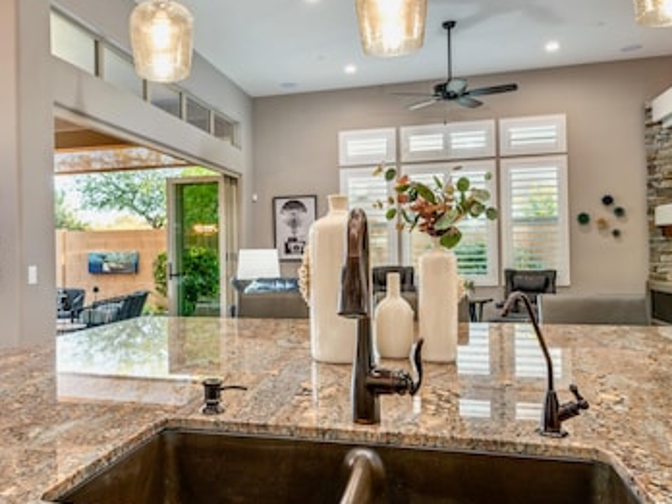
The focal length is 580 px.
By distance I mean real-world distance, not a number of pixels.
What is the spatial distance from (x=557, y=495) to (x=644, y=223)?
716 centimetres

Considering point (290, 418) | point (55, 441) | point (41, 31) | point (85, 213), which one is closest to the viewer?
point (55, 441)

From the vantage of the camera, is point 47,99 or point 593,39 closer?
point 47,99

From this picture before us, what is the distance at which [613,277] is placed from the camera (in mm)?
7445

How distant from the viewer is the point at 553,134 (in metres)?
7.48

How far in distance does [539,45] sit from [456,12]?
150 centimetres

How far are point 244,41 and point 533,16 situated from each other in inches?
109

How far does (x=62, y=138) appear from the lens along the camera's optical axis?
705cm

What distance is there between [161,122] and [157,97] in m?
0.46

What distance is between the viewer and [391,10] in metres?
1.94

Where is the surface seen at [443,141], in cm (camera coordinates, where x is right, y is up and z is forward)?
(130, 140, 769)

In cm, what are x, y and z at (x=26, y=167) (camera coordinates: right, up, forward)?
(-192, 53, 335)

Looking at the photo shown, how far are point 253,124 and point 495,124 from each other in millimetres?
3128

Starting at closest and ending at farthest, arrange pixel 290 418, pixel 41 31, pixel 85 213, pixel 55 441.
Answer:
pixel 55 441 < pixel 290 418 < pixel 41 31 < pixel 85 213

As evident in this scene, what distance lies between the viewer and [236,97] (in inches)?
292

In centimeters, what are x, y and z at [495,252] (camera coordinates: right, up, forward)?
(187, 1, 752)

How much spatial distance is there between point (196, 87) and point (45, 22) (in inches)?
103

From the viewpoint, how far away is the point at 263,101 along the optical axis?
8081 mm

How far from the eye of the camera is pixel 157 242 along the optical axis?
33.0ft

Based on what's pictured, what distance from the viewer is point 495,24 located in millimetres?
5940

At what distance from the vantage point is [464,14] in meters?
5.64

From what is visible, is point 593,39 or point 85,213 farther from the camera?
point 85,213

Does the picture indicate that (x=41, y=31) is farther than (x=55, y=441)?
Yes
